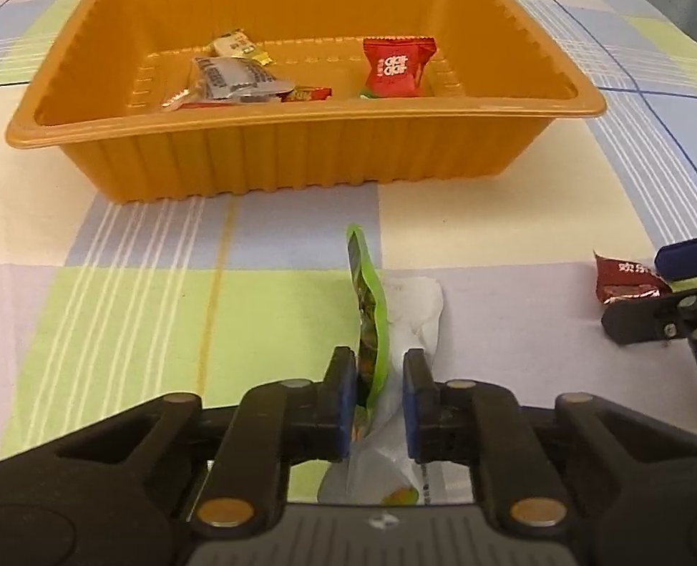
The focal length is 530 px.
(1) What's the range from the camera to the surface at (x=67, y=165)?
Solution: It's roughly 0.26 meters from the lens.
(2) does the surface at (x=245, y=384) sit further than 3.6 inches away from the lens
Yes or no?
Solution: Yes
